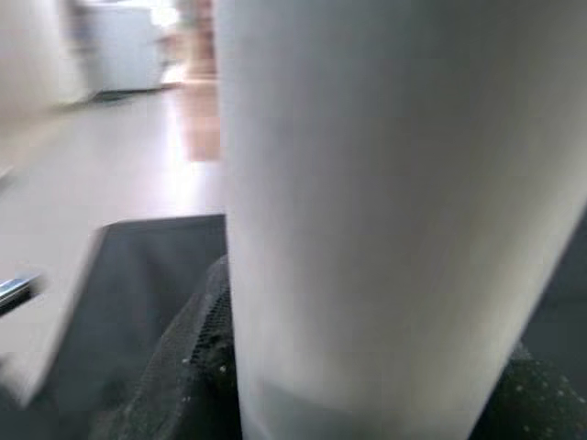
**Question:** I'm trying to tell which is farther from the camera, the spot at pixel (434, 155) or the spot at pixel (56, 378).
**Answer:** The spot at pixel (56, 378).

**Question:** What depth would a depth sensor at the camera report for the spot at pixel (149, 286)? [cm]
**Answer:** About 33.3 cm.

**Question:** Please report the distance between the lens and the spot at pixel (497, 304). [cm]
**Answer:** About 5.2 cm.

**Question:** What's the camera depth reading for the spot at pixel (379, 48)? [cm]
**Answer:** About 3.8 cm.

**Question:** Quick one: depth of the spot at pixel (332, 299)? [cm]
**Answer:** About 5.3 cm.

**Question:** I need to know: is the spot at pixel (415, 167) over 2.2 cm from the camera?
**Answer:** Yes.

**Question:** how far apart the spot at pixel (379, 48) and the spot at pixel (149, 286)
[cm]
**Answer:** About 33.6 cm.

